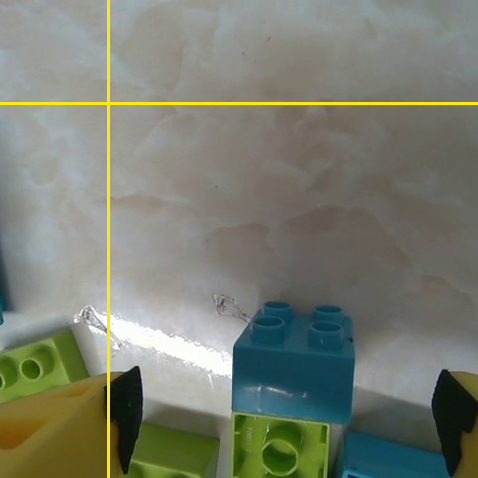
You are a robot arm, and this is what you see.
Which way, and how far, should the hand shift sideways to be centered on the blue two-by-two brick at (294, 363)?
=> 0.2 cm right
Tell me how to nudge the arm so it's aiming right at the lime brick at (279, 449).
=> 0.2 cm left and 4.9 cm down
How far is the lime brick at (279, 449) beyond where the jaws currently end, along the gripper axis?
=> 2.1 cm
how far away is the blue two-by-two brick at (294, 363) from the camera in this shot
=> 10.1 cm
